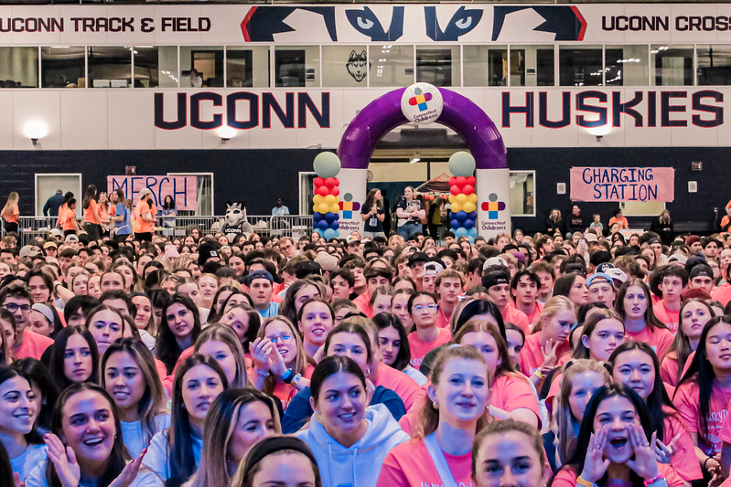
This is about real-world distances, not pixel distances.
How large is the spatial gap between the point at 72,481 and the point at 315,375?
1.20 metres

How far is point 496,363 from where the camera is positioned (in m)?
6.32

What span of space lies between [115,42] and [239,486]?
2697 cm

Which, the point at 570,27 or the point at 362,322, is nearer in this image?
the point at 362,322

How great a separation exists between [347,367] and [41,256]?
10880 millimetres

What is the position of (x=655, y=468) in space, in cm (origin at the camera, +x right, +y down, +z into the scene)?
(111, 86, 437)

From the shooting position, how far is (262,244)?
16876 millimetres

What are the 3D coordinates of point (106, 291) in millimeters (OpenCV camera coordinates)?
(-1962, 368, 8940)

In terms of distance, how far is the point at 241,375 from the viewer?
602 cm

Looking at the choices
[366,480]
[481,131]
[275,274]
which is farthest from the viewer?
[481,131]

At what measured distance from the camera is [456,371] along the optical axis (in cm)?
481

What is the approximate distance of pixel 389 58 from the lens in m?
29.4

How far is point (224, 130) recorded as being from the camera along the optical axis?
29.4 meters

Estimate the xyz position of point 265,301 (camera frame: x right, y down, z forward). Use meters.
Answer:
(-0.87, 0.51, 10.24)

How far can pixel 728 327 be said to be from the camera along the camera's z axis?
6312mm

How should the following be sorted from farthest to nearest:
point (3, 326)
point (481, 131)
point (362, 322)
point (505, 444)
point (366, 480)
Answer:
point (481, 131), point (3, 326), point (362, 322), point (366, 480), point (505, 444)

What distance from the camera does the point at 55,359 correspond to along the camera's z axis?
6697 millimetres

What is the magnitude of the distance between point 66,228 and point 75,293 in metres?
14.9

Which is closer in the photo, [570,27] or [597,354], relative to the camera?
[597,354]

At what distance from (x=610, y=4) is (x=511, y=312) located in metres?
20.9

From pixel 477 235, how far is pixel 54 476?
1823cm

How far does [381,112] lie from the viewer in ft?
76.4

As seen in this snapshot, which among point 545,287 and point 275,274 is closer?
point 545,287
